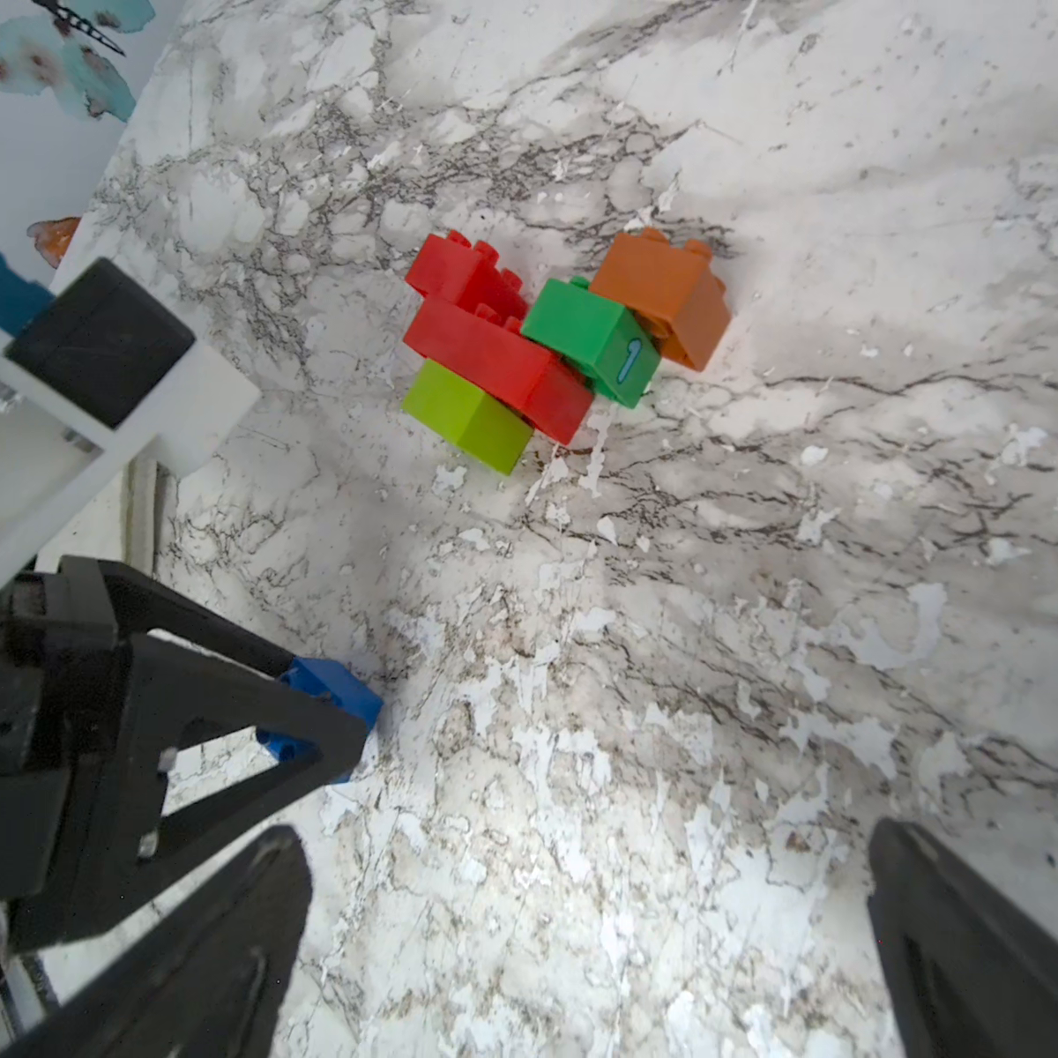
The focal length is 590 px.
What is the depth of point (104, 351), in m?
0.13
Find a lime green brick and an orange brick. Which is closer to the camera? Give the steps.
Lime green brick: at (450, 406), depth ≈ 19.6 cm
Orange brick: at (661, 280), depth ≈ 16.9 cm
Comparison: 16.9 < 19.6
Closer to the camera: orange brick
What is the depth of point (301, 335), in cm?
29.8
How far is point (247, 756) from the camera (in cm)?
24.6
